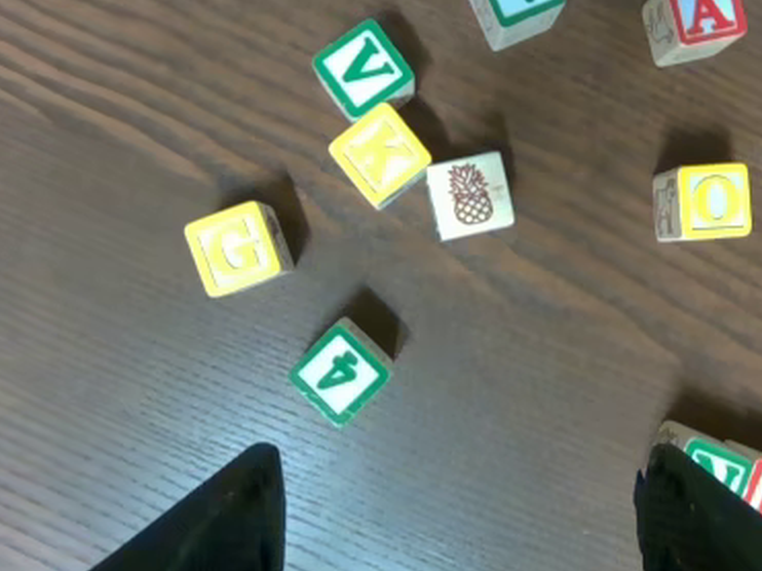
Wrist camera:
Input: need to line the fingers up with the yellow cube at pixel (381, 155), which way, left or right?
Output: left
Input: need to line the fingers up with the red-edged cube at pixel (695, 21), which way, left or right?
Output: right
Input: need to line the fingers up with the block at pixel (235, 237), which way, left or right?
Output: left
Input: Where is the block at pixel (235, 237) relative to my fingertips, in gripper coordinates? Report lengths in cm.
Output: left by 8.5cm / down by 3.8cm / forward by 16.3cm
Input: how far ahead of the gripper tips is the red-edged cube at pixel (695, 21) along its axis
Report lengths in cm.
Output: approximately 21.4cm
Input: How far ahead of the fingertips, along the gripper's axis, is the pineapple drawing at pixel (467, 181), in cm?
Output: approximately 17.7cm
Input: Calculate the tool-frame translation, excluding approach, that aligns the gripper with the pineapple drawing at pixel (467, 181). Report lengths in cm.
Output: right by 0.5cm / down by 2.1cm
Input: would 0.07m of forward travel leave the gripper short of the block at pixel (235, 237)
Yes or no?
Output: yes
